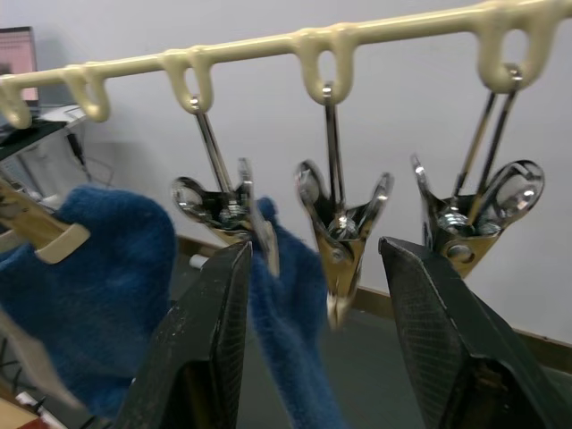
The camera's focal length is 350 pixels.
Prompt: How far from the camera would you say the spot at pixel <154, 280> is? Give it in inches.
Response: Approx. 7.5 in

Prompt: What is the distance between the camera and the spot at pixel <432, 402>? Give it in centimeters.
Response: Approx. 6.9 cm

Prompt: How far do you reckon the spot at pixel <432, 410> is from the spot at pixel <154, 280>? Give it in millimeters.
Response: Approx. 159 mm

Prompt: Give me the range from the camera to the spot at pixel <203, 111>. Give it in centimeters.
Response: Approx. 12.8 cm

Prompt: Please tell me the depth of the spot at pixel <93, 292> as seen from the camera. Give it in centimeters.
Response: Approx. 18.5 cm

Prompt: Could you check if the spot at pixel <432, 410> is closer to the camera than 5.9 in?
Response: Yes

